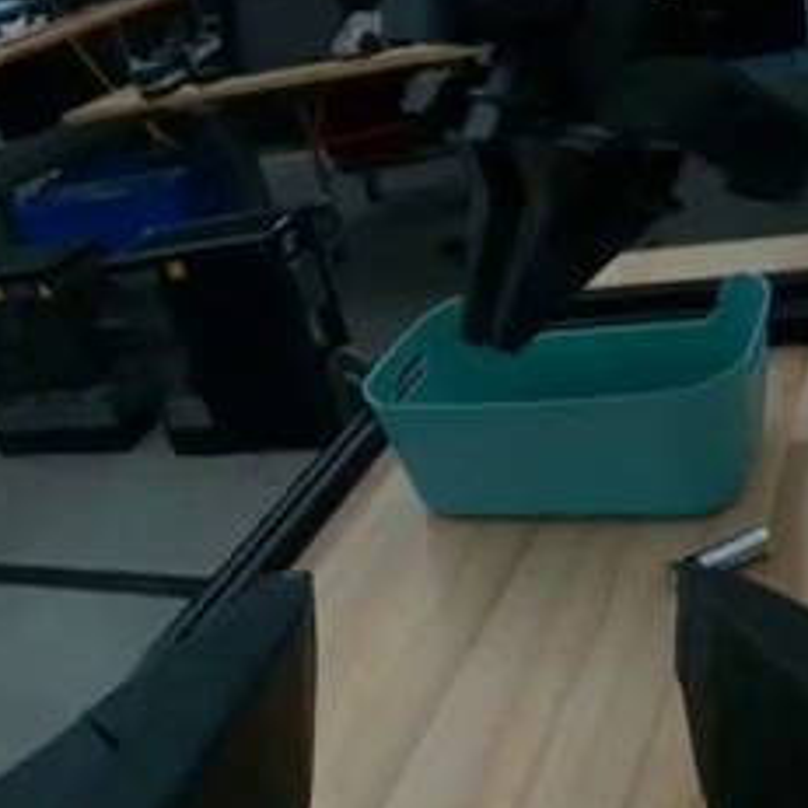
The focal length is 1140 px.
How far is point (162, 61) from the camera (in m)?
3.33
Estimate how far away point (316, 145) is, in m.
3.79
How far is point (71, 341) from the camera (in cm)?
289.1
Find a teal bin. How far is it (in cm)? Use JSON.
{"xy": [592, 428], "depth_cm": 54.2}
